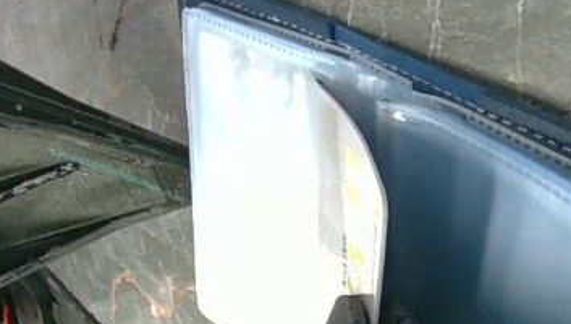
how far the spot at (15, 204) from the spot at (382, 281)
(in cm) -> 11.6
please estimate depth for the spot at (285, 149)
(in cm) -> 16.6
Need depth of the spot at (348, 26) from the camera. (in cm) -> 14.7
